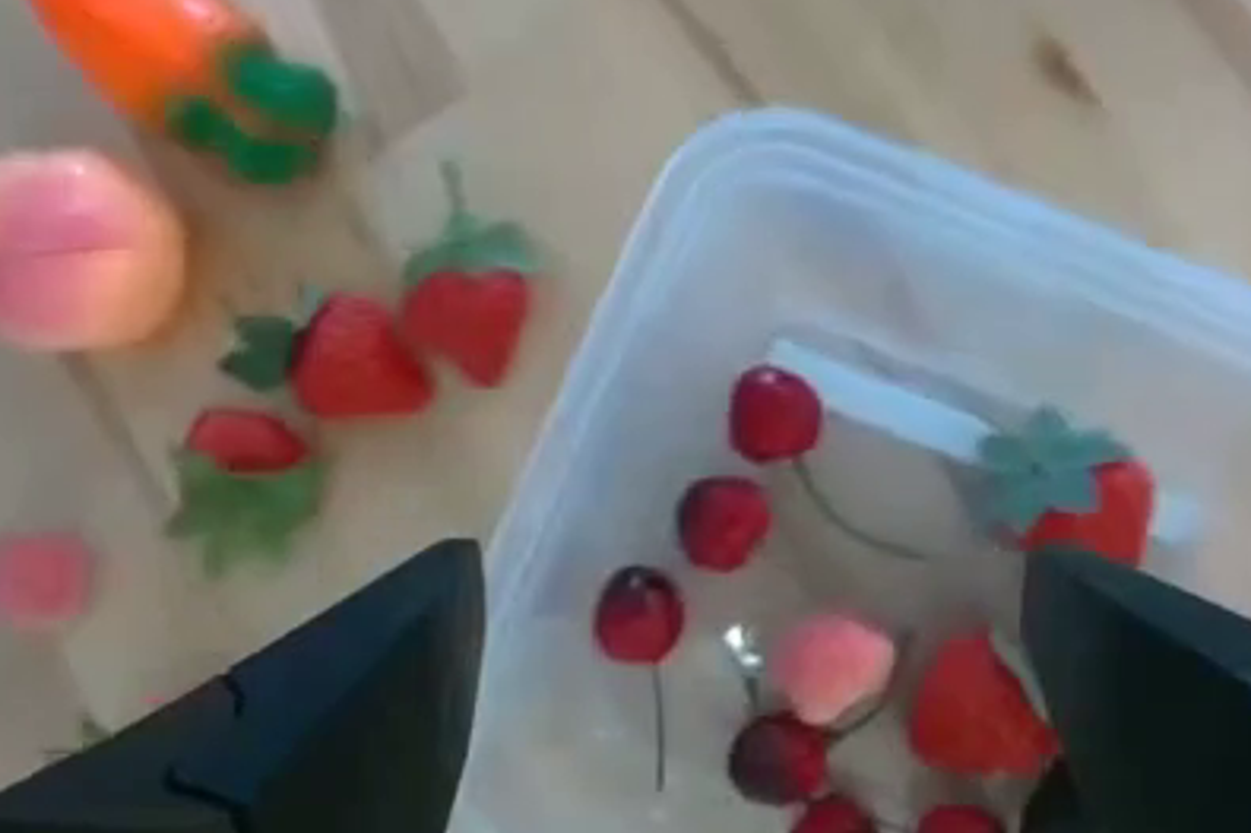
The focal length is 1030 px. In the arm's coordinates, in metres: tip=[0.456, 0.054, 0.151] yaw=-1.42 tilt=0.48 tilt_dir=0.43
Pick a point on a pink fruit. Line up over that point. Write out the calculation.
Pink fruit: pixel (834, 654)
Where the gripper would land: (816, 547)
Offset right in the image ≈ 0.005 m
Offset up in the image ≈ -0.025 m
Image right, in the arm's axes = (cos(yaw), sin(yaw)) = (cos(-1.42), sin(-1.42)) = (0.150, -0.989)
Image up, in the arm's axes = (-sin(yaw), cos(yaw)) = (0.989, 0.150)
Move = offset right * image right + offset up * image up = 0.005 * (0.150, -0.989) + (-0.025) * (0.989, 0.150) = (-0.024, -0.009) m
New position = tip + move = (0.456, 0.054) + (-0.024, -0.009) = (0.432, 0.045) m
Distance to move = sqrt((-0.024)^2 + (-0.009)^2) = 0.026 m
Lined up before moving (within 0.02 m)? 0.026 >= 0.02, so no
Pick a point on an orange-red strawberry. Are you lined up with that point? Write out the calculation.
Orange-red strawberry: pixel (983, 733)
Where the gripper would land: (816, 547)
Offset right in the image ≈ 0.039 m
Offset up in the image ≈ -0.042 m
Image right, in the arm's axes = (cos(yaw), sin(yaw)) = (cos(-1.42), sin(-1.42)) = (0.150, -0.989)
Image up, in the arm's axes = (-sin(yaw), cos(yaw)) = (0.989, 0.150)
Move = offset right * image right + offset up * image up = 0.039 * (0.150, -0.989) + (-0.042) * (0.989, 0.150) = (-0.036, -0.045) m
New position = tip + move = (0.456, 0.054) + (-0.036, -0.045) = (0.420, 0.009) m
Distance to move = sqrt((-0.036)^2 + (-0.045)^2) = 0.058 m
Lined up (within 0.02 m)? 0.058 >= 0.02, so no
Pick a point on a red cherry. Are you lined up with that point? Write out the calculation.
Red cherry: pixel (777, 410)
Where the gripper would land: (816, 547)
Offset right in the image ≈ -0.009 m
Offset up in the image ≈ 0.034 m
Image right, in the arm's axes = (cos(yaw), sin(yaw)) = (cos(-1.42), sin(-1.42)) = (0.150, -0.989)
Image up, in the arm's axes = (-sin(yaw), cos(yaw)) = (0.989, 0.150)
Move = offset right * image right + offset up * image up = -0.009 * (0.150, -0.989) + 0.034 * (0.989, 0.150) = (0.032, 0.014) m
New position = tip + move = (0.456, 0.054) + (0.032, 0.014) = (0.488, 0.068) m
Distance to move = sqrt(0.032^2 + 0.014^2) = 0.035 m
Lined up (within 0.02 m)? 0.035 >= 0.02, so no
